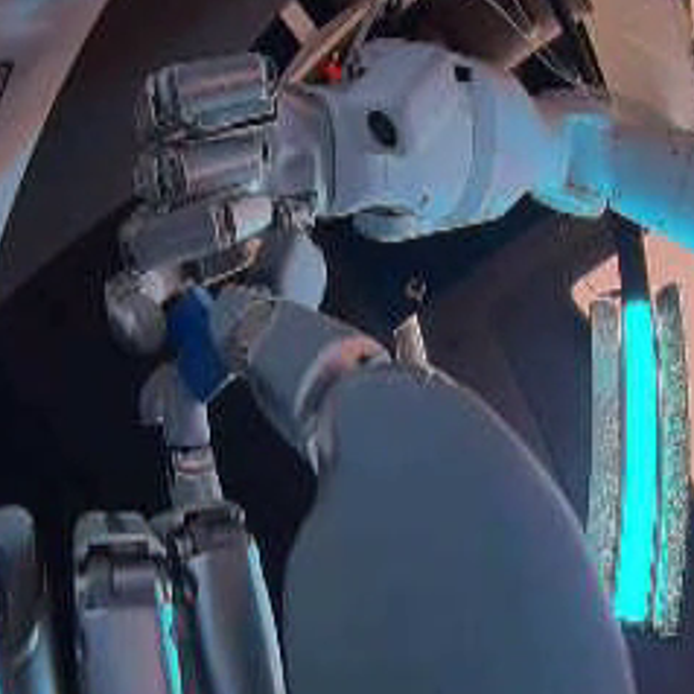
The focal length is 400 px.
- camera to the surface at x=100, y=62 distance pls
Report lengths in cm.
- 21.4 cm.
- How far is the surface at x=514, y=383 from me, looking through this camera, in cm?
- 193.1 cm.
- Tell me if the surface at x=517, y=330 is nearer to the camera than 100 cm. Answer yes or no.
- No.
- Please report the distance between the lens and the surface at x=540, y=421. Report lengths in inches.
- 67.2 in.
